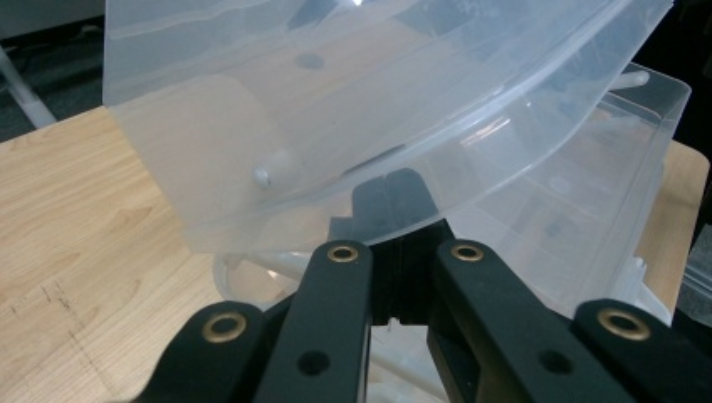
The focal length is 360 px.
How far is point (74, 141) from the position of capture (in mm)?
387

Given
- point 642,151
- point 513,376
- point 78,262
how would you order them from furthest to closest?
1. point 642,151
2. point 78,262
3. point 513,376

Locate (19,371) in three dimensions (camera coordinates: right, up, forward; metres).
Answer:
(-0.224, -0.115, 0.242)

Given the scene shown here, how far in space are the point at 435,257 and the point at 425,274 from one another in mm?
10

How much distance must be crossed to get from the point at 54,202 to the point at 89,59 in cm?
169.3

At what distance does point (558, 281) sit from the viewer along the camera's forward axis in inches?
13.11

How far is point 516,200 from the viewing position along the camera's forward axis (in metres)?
0.40

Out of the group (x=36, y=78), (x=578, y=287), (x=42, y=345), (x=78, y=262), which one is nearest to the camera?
(x=42, y=345)

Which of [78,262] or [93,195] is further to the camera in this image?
[93,195]

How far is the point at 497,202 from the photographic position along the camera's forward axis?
1.282 feet

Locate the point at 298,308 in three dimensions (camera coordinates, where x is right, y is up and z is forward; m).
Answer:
(-0.010, -0.019, 0.063)

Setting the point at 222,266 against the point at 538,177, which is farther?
the point at 538,177

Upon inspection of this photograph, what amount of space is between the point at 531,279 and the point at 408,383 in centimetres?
15.6

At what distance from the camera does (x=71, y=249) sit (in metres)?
0.30

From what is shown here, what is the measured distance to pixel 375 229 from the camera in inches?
3.66

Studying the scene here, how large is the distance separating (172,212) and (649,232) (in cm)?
48.1

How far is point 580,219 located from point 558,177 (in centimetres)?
6.2

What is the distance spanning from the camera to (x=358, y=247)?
8.2 cm

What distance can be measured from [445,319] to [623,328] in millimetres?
32

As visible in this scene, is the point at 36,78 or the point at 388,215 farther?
the point at 36,78

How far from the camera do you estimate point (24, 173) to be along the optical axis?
0.35 meters

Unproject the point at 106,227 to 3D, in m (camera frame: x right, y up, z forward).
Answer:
(-0.220, -0.024, 0.321)

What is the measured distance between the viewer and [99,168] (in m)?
0.37
